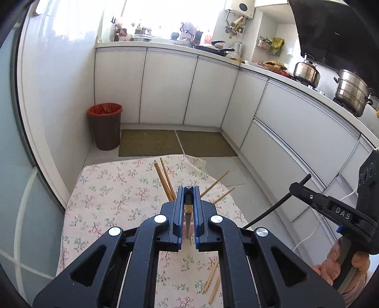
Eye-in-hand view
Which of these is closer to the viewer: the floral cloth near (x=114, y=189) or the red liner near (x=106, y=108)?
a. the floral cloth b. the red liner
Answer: a
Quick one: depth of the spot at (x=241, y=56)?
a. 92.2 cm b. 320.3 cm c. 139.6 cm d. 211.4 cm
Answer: c
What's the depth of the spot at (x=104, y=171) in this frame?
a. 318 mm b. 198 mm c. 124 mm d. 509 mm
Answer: d
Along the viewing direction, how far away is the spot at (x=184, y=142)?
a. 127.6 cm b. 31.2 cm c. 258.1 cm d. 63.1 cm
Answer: a
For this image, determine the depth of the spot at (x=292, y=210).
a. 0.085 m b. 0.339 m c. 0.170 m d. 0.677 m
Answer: d
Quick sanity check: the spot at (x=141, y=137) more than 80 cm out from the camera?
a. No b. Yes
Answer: b
